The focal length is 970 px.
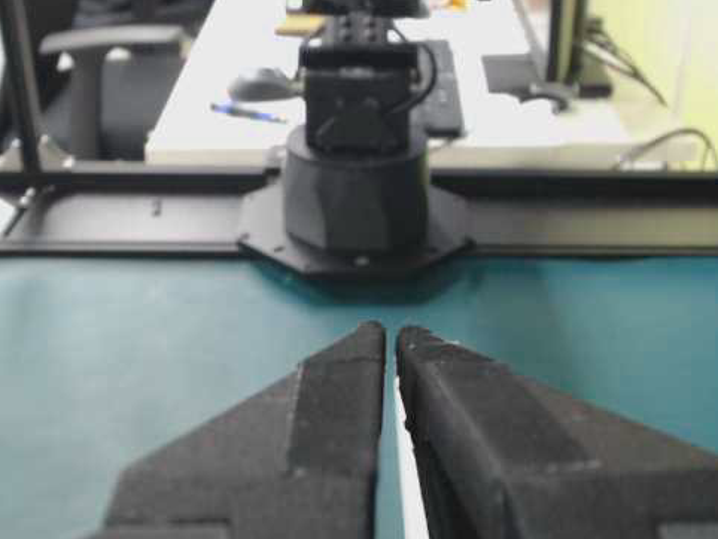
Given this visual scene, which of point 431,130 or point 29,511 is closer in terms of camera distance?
point 29,511

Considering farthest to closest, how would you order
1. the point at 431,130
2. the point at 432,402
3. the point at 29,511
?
the point at 431,130 → the point at 29,511 → the point at 432,402

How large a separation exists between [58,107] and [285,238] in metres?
1.403

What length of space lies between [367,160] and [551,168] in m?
0.280

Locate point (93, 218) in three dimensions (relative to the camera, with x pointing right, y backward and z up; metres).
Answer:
(-0.253, -0.923, 0.049)

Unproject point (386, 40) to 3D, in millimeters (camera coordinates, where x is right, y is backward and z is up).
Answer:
(21, -745, 173)

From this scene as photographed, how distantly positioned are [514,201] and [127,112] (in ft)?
4.332

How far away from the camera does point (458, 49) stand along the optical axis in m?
1.491

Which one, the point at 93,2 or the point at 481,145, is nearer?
the point at 481,145

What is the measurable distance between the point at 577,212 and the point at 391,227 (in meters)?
0.227

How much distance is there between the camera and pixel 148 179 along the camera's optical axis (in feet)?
3.205

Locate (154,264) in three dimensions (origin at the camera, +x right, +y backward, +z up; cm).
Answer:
(-17.6, -83.2, 0.4)

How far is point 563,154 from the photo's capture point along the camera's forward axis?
45.34 inches

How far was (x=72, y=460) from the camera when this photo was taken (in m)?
0.598

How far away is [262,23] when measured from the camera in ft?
5.425

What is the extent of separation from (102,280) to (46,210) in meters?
0.168

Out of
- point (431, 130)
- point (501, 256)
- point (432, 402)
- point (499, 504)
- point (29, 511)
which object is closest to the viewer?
point (499, 504)

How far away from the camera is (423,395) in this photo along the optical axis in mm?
104

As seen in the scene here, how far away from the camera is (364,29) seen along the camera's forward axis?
29.44 inches

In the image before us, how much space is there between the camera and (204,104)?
1.280 meters

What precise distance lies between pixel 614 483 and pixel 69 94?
2120 mm

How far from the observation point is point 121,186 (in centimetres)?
97.8
